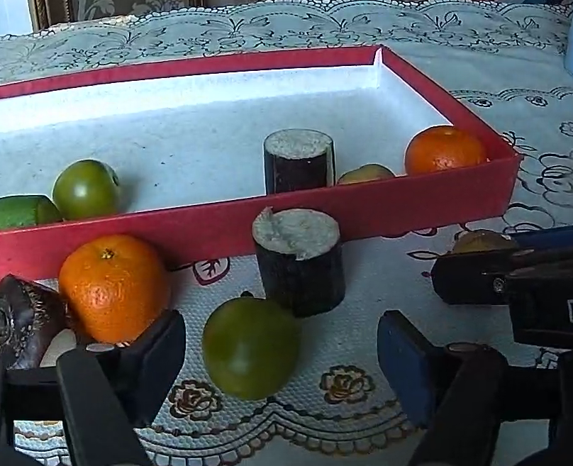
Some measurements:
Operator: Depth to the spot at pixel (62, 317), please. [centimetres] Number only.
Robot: 16.9
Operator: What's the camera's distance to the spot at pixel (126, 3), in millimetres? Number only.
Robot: 930
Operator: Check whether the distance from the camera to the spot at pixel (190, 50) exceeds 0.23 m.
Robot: yes
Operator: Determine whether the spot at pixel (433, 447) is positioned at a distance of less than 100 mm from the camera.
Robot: yes
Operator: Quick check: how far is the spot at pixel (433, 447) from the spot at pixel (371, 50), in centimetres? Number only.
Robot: 36.0
